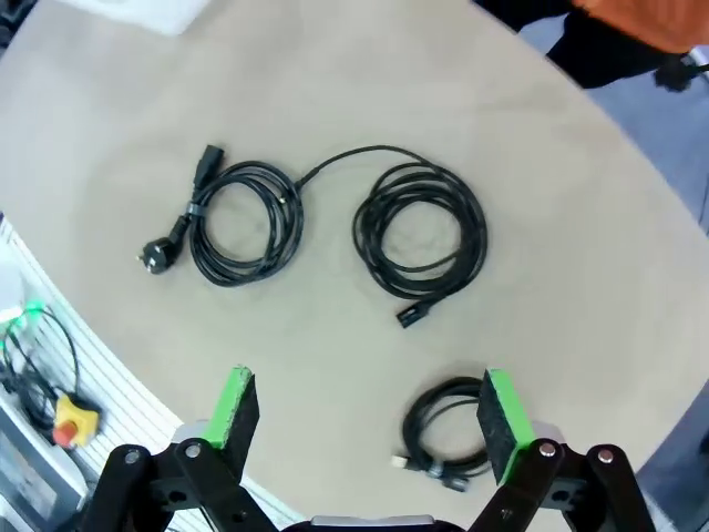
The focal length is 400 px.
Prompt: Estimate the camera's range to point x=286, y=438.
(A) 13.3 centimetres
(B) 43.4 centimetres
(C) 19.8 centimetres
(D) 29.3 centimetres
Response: B

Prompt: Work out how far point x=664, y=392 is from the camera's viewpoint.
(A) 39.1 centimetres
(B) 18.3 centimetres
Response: A

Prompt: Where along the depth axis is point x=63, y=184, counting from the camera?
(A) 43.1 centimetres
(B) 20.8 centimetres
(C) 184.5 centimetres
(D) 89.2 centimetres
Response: A

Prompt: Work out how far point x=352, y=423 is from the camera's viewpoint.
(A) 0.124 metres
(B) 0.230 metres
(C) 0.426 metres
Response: C

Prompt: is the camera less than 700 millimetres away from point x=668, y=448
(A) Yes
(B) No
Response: B

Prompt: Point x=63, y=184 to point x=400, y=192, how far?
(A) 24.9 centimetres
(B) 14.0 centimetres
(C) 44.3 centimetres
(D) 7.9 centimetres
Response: C

